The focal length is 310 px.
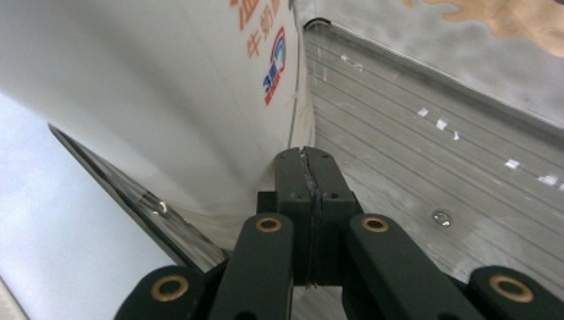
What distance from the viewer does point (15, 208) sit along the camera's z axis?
0.18 meters

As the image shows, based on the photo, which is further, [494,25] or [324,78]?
[324,78]

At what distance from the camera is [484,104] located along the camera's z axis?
0.17 m

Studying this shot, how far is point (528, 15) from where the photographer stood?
12.5cm

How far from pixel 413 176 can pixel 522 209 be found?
4.8 cm

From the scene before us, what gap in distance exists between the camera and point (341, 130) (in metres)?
0.17

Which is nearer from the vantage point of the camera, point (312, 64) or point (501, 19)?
point (501, 19)

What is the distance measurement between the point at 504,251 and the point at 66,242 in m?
0.22

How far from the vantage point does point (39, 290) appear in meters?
0.16

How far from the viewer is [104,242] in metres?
0.17

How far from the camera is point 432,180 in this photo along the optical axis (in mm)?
154

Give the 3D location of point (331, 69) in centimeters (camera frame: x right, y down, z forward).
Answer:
(3.0, -5.5, 19.0)

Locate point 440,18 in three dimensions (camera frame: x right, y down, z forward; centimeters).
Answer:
(7.7, -6.8, 15.1)

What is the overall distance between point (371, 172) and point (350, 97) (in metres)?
0.05

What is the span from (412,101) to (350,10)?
6.7 centimetres

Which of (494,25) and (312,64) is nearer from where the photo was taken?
(494,25)

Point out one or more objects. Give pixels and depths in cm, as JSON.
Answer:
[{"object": "tray floor", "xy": [436, 149], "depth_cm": 16.0}]

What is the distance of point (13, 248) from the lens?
0.17m
